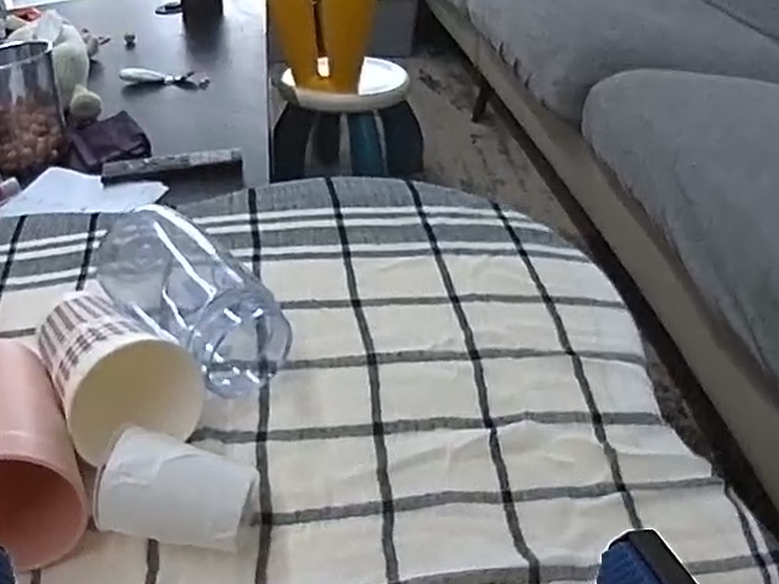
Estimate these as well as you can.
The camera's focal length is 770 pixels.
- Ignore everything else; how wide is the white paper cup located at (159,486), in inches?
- About 1.7 inches
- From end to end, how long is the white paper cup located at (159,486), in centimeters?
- About 6.6 centimeters
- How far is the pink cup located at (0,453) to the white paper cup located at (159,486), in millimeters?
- About 68 millimeters
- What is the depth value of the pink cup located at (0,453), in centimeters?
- About 28.9 centimeters
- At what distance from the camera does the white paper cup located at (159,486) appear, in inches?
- About 12.3 inches
